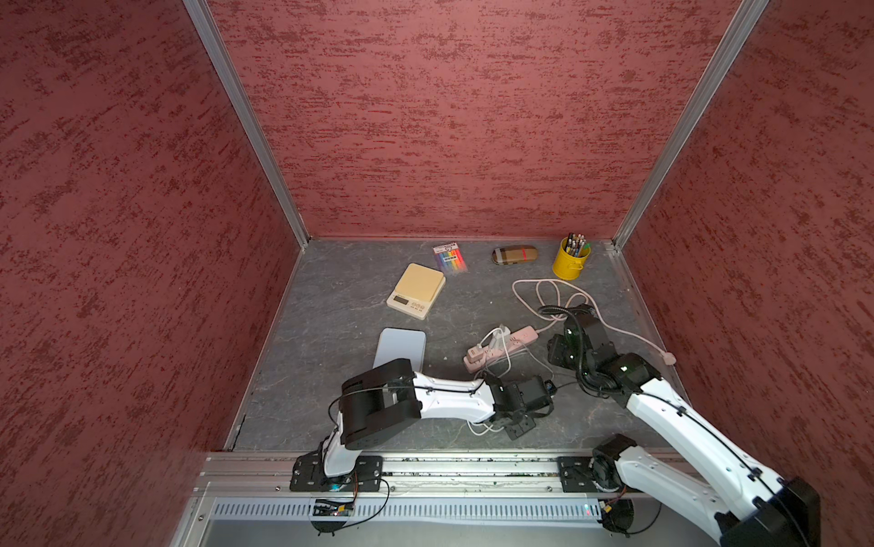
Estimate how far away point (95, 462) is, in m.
0.525
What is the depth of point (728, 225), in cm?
79.3
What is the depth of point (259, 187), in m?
0.981
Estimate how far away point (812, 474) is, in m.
0.609
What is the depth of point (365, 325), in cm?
100.7
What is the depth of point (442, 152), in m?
0.985
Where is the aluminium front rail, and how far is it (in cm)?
(403, 473), 76.7 cm
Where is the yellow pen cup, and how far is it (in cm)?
(573, 249), 100.1 cm
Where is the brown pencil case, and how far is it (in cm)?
(504, 255), 114.8 cm
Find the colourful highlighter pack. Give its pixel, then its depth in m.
(449, 258), 1.157 m
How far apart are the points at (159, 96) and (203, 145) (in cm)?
13.0
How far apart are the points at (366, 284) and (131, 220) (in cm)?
61.3
